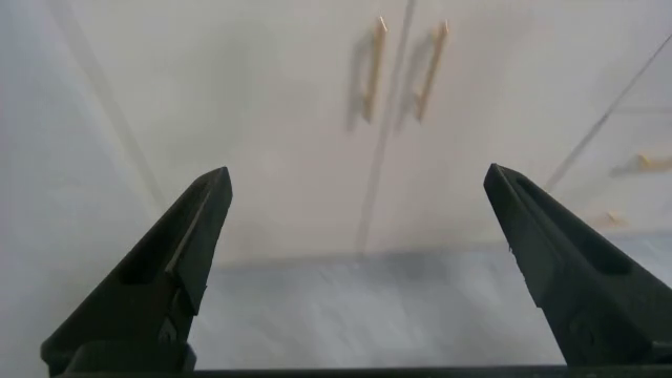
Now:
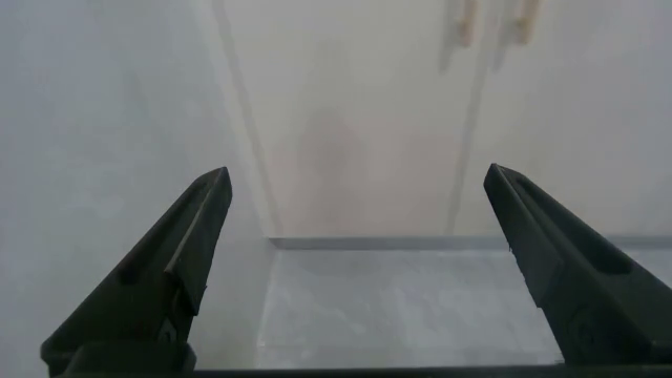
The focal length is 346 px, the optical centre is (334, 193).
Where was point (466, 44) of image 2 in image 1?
[369, 117]
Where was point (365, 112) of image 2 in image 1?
[273, 167]
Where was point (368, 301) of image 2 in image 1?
[285, 318]
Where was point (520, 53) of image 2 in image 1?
[418, 120]
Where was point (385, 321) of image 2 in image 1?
[302, 337]
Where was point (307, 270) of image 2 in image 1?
[224, 291]
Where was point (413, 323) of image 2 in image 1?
[327, 336]
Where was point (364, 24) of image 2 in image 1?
[265, 95]
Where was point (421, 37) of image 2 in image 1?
[325, 107]
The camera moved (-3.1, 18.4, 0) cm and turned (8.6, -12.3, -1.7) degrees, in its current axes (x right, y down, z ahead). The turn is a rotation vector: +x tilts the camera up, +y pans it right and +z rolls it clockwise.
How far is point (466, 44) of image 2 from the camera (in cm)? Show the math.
In image 1: (369, 117)
Lens distortion: small
Corrected for the turn = (369, 117) rotated by (-8.6, 12.3, 1.7) degrees = (447, 170)
Shift in y = 170 − 44 = 126 px
Pixels from centre = 170 − 193 = -23 px
Depth = (focal length × move down − pixels from centre × move ahead) / shift = (346 × 18.4 − (-23) × 0) / 126 = (6366.4 − 0) / 126 = 6366.4 / 126 = 50.5 cm
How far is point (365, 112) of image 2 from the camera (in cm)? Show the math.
In image 1: (273, 167)
Lens distortion: small
Corrected for the turn = (273, 167) rotated by (-8.6, 12.3, 1.7) degrees = (348, 219)
Shift in y = 219 − 112 = 107 px
Pixels from centre = 219 − 193 = 26 px
Depth = (focal length × move down − pixels from centre × move ahead) / shift = (346 × 18.4 − 26 × 0) / 107 = (6366.4 − 0) / 107 = 6366.4 / 107 = 59.5 cm
